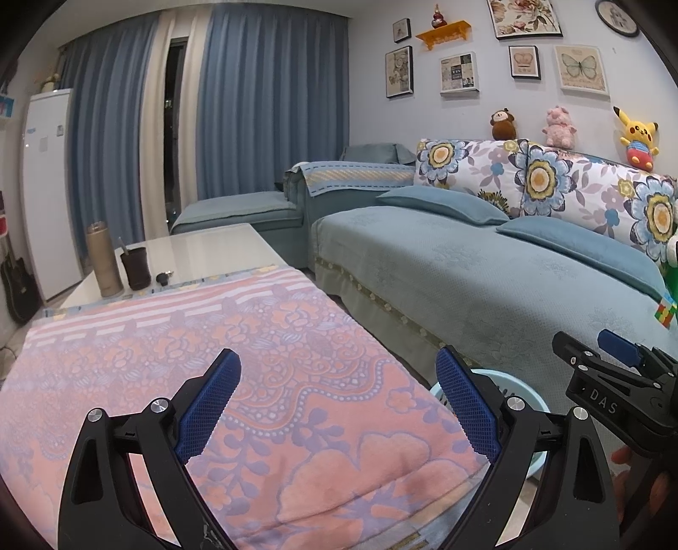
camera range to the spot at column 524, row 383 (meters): 0.419
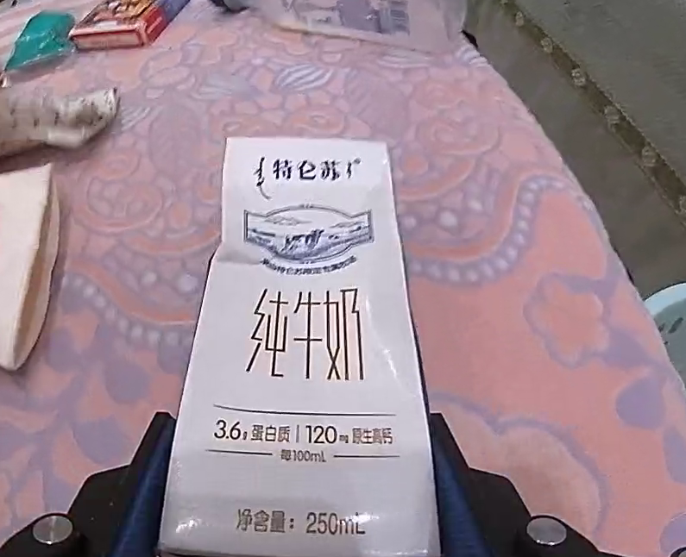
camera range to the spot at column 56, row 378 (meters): 0.161
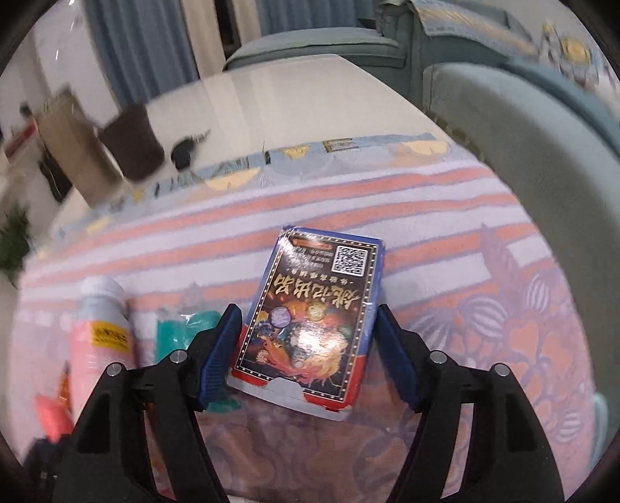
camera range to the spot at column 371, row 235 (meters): 0.146
